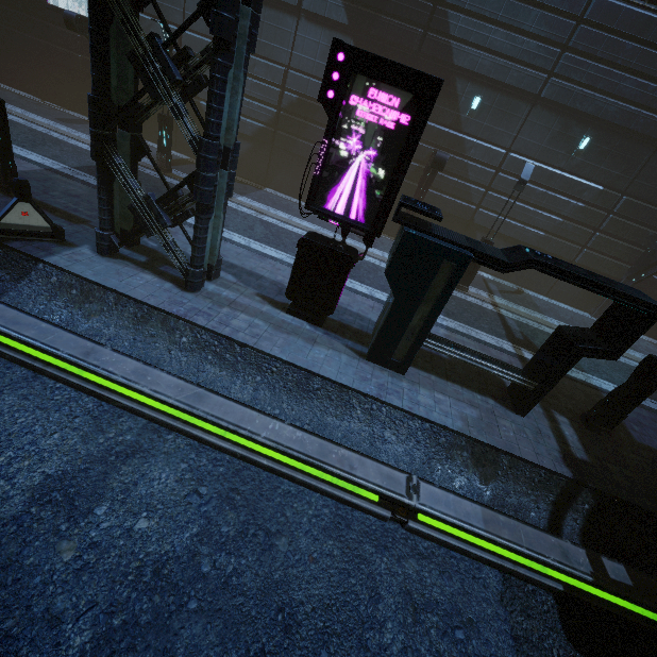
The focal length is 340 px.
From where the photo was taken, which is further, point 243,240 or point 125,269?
point 243,240

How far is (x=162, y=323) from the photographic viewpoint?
8.08 meters

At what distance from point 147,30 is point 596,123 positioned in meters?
23.1

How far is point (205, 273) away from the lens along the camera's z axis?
911 cm

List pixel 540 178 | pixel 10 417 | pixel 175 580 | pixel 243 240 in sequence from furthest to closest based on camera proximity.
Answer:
pixel 540 178
pixel 243 240
pixel 10 417
pixel 175 580

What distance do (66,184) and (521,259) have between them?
48.4ft

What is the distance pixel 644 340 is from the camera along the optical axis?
19064 mm

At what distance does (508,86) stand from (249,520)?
20339mm

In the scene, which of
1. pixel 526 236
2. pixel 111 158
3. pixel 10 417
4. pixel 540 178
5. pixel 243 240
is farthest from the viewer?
pixel 526 236

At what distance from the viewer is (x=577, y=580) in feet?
21.6

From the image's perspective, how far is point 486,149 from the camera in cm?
1735

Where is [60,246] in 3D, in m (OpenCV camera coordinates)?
(-7.02, -2.15, 8.84)

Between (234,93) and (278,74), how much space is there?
1327 centimetres

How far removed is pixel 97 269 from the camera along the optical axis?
851cm

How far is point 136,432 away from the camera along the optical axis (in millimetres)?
6485

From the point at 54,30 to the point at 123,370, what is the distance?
79.9ft

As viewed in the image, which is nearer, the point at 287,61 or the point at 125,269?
the point at 125,269

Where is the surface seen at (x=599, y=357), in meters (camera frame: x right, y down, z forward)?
(6.24, 0.68, 7.92)

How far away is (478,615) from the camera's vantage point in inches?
227

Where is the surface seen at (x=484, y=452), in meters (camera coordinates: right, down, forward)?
(3.57, 2.85, 7.81)

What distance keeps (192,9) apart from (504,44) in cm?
1531

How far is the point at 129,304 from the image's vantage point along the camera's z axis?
8.11m

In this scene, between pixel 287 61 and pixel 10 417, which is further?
pixel 287 61
